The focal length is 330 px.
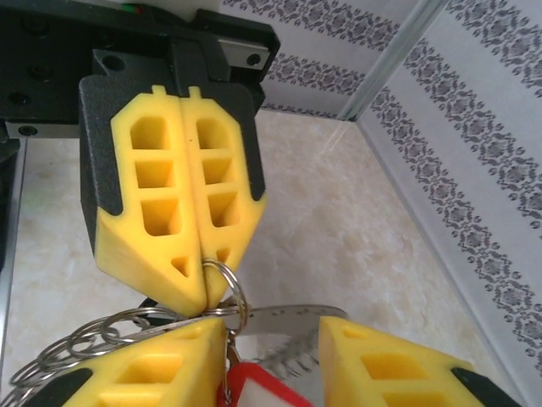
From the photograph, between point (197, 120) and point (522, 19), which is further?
point (522, 19)

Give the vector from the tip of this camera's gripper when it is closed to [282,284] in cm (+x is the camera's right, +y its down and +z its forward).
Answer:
(1.6, 8.2, 41.4)

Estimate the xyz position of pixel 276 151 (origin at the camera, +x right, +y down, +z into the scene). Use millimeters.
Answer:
(11, -114, 686)

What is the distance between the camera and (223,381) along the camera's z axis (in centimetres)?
9.0

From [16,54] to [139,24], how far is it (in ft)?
0.115

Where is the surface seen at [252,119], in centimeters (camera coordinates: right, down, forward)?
(-0.6, -3.0, 11.2)

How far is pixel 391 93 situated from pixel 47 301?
32.50 inches

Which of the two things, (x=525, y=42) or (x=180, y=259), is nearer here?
(x=180, y=259)

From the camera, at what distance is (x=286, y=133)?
2.422 ft

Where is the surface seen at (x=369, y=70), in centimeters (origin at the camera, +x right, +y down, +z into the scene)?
(25.1, -34.7, 84.4)

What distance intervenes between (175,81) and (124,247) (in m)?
0.052

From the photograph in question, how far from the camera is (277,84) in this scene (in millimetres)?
798

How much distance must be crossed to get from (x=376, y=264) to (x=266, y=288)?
0.234 meters

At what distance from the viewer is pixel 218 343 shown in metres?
0.085

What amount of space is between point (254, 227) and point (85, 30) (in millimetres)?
75

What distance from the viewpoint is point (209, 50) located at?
0.110m

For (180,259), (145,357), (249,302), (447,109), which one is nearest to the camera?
(145,357)

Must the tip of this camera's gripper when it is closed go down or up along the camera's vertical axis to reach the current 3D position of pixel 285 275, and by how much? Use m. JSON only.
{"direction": "down", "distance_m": 0.070}

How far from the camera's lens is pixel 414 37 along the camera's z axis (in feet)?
2.508

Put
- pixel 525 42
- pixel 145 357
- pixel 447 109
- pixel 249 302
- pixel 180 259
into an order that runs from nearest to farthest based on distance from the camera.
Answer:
pixel 145 357
pixel 180 259
pixel 249 302
pixel 525 42
pixel 447 109

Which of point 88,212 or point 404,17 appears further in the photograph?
point 404,17

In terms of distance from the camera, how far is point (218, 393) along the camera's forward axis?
8.5 cm

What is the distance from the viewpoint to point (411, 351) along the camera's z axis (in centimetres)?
7.0

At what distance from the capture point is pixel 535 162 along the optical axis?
22.53 inches

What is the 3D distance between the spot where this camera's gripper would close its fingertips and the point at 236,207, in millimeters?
39

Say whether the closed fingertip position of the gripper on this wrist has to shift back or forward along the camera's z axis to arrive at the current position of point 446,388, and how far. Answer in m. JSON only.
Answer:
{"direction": "back", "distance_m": 0.036}

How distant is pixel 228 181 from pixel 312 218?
51.5 cm
